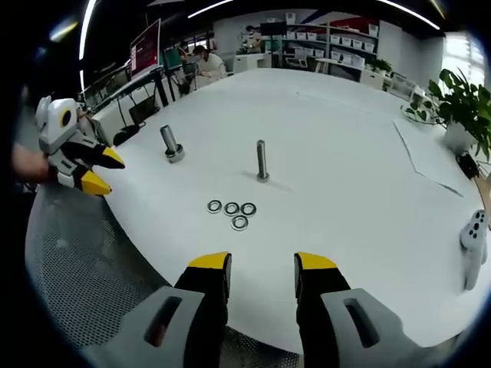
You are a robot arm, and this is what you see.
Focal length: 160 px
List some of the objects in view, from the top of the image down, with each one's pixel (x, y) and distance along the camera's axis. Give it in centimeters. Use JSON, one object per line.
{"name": "white storage bin", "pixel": [317, 53], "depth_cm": 336.8}
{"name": "metal bolt", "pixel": [262, 176], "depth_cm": 22.0}

